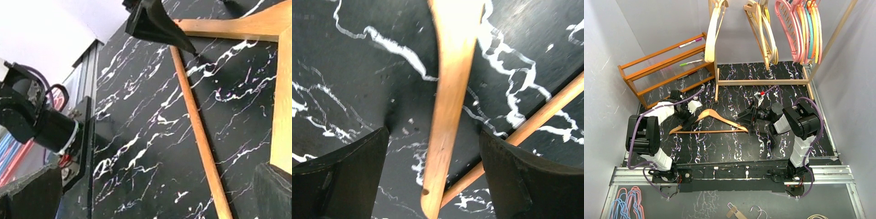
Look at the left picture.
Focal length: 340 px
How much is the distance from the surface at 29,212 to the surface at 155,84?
34.5 centimeters
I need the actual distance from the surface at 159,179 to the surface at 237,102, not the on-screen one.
roughly 10.7 centimeters
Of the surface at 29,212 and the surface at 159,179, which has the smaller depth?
Should be the surface at 29,212.
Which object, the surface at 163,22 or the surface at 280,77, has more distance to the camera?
It would be the surface at 163,22.
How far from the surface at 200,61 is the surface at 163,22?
It comes to 7.1 centimeters.
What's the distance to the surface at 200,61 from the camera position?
It's roughly 39.3 centimeters from the lens.
